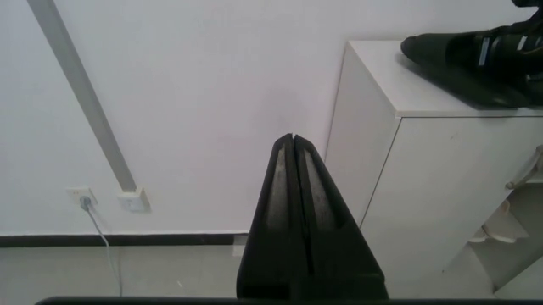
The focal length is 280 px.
Looking at pixel <523, 97> and the cabinet at pixel <425, 186>, the one further back is the cabinet at pixel <425, 186>.
When the black slippers at pixel <459, 58> and pixel <209, 284> are compared by camera distance, the farther is pixel <209, 284>.
Between pixel <505, 281> and pixel <326, 71>, the nearer to the camera turns out to be pixel <326, 71>.
In camera coordinates, pixel <13, 124> has a depth of 60.2 cm.
Of pixel <346, 41> and pixel <306, 108>, the one sitting further away is pixel <306, 108>.
The real-world distance between the black slippers at pixel <459, 58> and the cabinet at pixel <425, 186> is approximately 18.5 cm.
